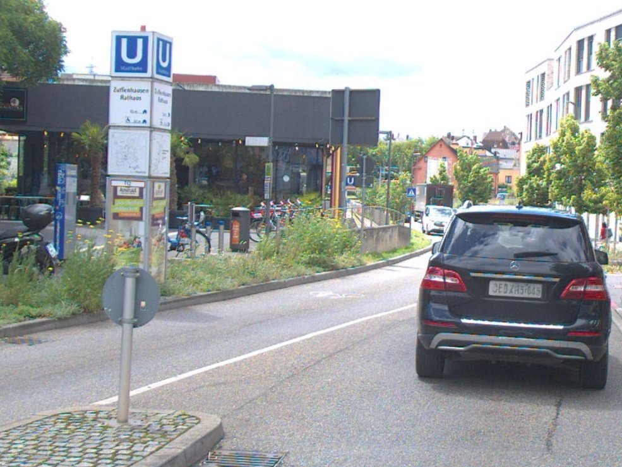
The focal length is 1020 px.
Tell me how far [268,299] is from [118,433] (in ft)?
38.3

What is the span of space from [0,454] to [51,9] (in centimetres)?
2796

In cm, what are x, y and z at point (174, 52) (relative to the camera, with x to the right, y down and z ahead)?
(-224, -286, 1729)

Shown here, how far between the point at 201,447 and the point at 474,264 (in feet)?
11.4

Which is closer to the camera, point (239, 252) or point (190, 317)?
point (190, 317)

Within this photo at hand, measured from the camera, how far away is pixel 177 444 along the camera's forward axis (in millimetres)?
6559

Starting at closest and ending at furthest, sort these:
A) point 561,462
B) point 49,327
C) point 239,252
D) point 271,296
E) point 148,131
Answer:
point 561,462, point 49,327, point 148,131, point 271,296, point 239,252

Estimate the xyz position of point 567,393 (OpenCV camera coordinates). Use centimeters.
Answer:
(241, 143, 941)

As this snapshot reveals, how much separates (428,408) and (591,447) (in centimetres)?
172

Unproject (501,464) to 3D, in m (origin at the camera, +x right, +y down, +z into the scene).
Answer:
(1.23, 1.43, 6.56)

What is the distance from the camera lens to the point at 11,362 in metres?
10.7

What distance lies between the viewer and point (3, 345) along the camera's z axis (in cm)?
1201

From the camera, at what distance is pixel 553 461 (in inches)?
260

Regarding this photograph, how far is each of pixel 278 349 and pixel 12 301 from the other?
166 inches

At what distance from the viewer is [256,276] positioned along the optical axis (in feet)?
65.9

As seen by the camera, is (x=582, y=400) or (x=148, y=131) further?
(x=148, y=131)

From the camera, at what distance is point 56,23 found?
101ft

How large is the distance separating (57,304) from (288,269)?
8357 mm

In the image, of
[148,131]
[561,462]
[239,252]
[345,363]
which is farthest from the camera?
[239,252]

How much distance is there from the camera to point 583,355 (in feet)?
29.6

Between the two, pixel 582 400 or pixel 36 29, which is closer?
pixel 582 400

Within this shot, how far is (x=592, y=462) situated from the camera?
660cm

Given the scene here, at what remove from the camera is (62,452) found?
21.0ft
